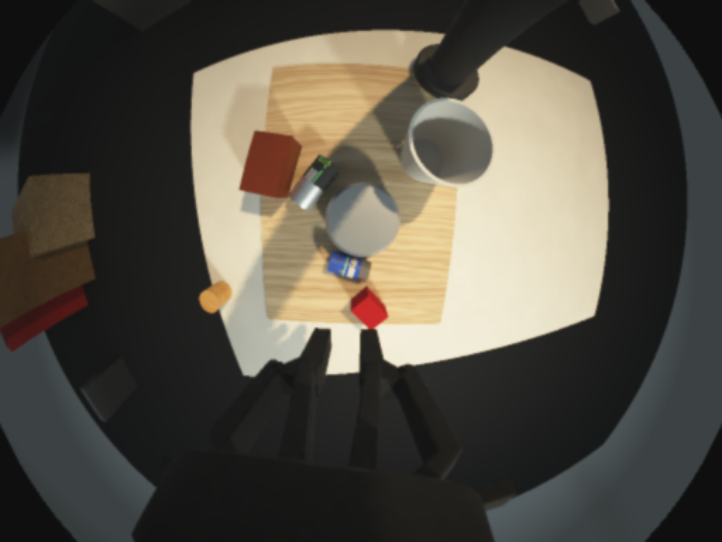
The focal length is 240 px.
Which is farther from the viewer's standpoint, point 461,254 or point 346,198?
point 461,254

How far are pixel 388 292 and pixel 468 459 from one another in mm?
2223

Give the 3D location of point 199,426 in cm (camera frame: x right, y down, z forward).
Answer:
(-128.8, 124.3, 136.0)

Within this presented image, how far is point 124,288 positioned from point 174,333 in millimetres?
484

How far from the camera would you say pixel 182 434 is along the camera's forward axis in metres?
1.41

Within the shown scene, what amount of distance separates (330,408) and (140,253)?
1.44 meters

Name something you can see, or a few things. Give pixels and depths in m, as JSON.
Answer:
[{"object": "cup", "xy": [449, 144], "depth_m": 0.249}, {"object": "block", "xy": [368, 308], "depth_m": 0.291}, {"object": "can", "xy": [363, 219], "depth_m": 0.264}, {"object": "cylinder", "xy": [216, 297], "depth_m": 0.280}, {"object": "battery", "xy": [313, 182], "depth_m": 0.254}]

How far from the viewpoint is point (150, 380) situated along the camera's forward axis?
123.6 centimetres

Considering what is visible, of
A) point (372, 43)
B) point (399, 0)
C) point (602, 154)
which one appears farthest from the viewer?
point (399, 0)

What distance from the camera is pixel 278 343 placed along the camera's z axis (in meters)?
0.35

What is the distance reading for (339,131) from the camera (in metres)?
0.27

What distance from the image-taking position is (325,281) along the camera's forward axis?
0.32m

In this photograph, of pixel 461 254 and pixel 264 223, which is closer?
pixel 264 223

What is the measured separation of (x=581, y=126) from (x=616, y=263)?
1.72m

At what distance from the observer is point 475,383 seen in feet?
4.13

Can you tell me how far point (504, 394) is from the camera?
4.306ft

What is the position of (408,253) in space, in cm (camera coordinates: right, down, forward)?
(6.1, -2.3, 31.2)

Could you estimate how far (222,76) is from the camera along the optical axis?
23.3 cm
